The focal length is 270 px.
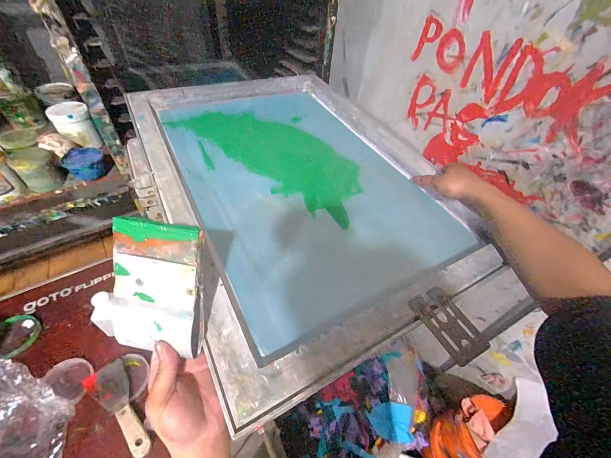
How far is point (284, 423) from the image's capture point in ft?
3.126

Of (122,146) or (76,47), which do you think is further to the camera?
(122,146)

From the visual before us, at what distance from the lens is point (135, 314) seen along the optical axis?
0.829ft

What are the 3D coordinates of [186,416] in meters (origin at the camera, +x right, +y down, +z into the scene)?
(-0.103, 0.162, 0.236)

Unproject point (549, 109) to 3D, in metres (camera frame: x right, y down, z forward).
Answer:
(0.592, -0.289, 0.661)

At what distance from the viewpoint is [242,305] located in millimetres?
329

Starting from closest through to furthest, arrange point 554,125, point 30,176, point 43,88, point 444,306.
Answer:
point 444,306 → point 554,125 → point 30,176 → point 43,88

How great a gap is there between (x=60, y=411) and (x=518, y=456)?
43.03 inches

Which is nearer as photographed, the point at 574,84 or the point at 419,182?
the point at 419,182

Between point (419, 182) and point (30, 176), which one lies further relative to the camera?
point (30, 176)

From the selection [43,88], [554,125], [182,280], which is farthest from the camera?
[43,88]

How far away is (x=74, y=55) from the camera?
481mm

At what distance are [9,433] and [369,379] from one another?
97.5 centimetres

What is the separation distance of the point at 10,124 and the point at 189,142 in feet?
3.393

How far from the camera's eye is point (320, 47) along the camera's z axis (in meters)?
0.742

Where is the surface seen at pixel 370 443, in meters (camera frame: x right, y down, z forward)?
(0.213, 0.704, 0.896)

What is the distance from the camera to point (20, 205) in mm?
804

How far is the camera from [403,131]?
1001 mm

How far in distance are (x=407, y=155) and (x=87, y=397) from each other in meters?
0.802

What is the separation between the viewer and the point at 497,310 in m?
0.929

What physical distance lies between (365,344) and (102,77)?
2.255 ft

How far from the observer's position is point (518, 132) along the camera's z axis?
70.6cm

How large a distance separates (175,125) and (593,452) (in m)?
0.784
